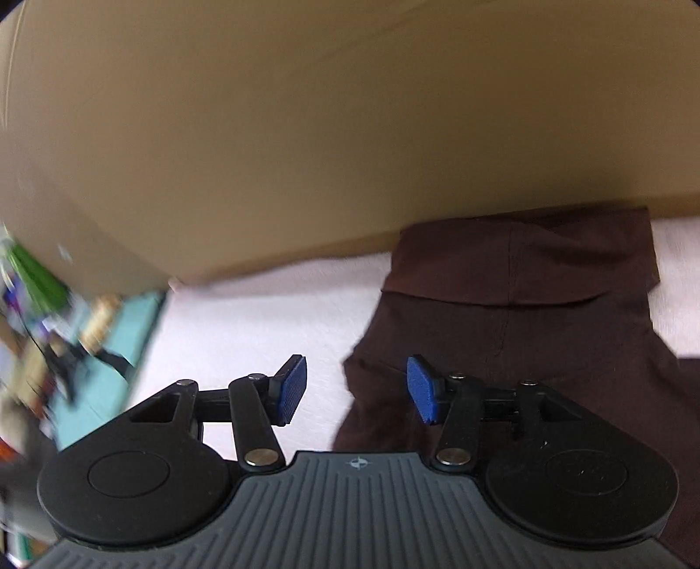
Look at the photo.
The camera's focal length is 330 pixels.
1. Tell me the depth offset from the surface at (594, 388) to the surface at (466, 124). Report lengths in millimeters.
23 millimeters
